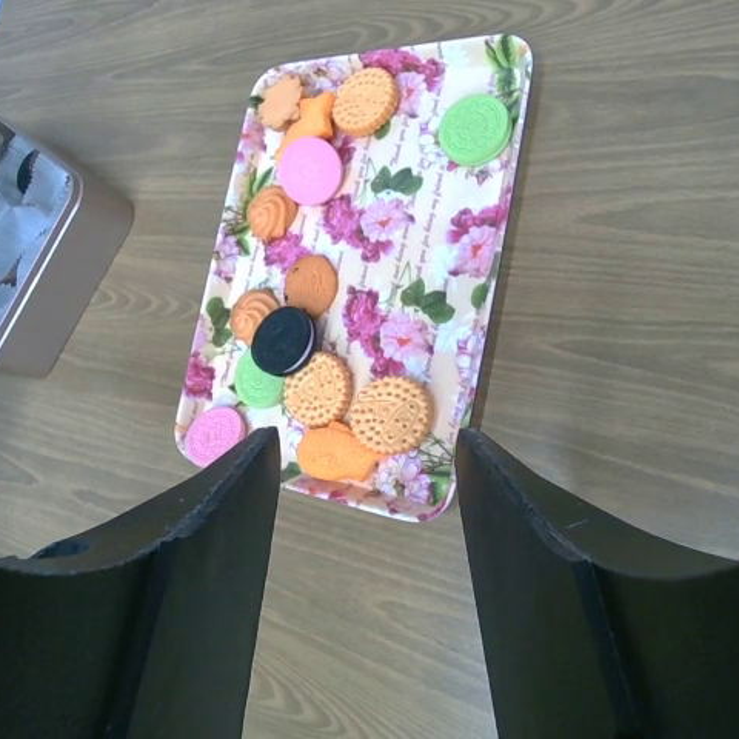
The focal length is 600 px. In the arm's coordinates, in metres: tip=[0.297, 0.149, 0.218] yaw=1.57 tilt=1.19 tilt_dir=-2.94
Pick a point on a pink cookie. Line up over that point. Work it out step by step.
Pink cookie: at (310, 168)
Going straight down, the gripper lands at: (539, 486)
Offset right in the picture ≈ -0.128 m
Offset up in the picture ≈ 0.213 m
Picture right, in the arm's axes = (cos(yaw), sin(yaw)) = (cos(1.57), sin(1.57)) = (0.001, 1.000)
Picture up, in the arm's axes = (-sin(yaw), cos(yaw)) = (-1.000, 0.001)
Move = offset right * picture right + offset up * picture up = -0.128 * (0.001, 1.000) + 0.213 * (-1.000, 0.001) = (-0.213, -0.128) m
Goal = tip + move = (0.297, 0.149) + (-0.213, -0.128) = (0.084, 0.021) m
Distance to move = sqrt((-0.213)^2 + (-0.128)^2) = 0.249 m
Already lined up (within 0.02 m)? 0.249 >= 0.02, so no
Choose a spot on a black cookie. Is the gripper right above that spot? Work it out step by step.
Black cookie: at (284, 345)
Going straight down, the gripper lands at: (539, 486)
Offset right in the picture ≈ -0.147 m
Offset up in the picture ≈ 0.092 m
Picture right, in the arm's axes = (cos(yaw), sin(yaw)) = (cos(1.57), sin(1.57)) = (0.001, 1.000)
Picture up, in the arm's axes = (-sin(yaw), cos(yaw)) = (-1.000, 0.001)
Move = offset right * picture right + offset up * picture up = -0.147 * (0.001, 1.000) + 0.092 * (-1.000, 0.001) = (-0.092, -0.147) m
Goal = tip + move = (0.297, 0.149) + (-0.092, -0.147) = (0.205, 0.002) m
Distance to move = sqrt((-0.092)^2 + (-0.147)^2) = 0.173 m
Lined up (within 0.02 m)? 0.173 >= 0.02, so no
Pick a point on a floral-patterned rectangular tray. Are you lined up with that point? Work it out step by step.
Floral-patterned rectangular tray: at (410, 234)
Going straight down, the gripper lands at: (539, 486)
Offset right in the picture ≈ -0.066 m
Offset up in the picture ≈ 0.158 m
Picture right, in the arm's axes = (cos(yaw), sin(yaw)) = (cos(1.57), sin(1.57)) = (0.001, 1.000)
Picture up, in the arm's axes = (-sin(yaw), cos(yaw)) = (-1.000, 0.001)
Move = offset right * picture right + offset up * picture up = -0.066 * (0.001, 1.000) + 0.158 * (-1.000, 0.001) = (-0.158, -0.066) m
Goal = tip + move = (0.297, 0.149) + (-0.158, -0.066) = (0.139, 0.083) m
Distance to move = sqrt((-0.158)^2 + (-0.066)^2) = 0.171 m
Lined up (within 0.02 m)? 0.171 >= 0.02, so no
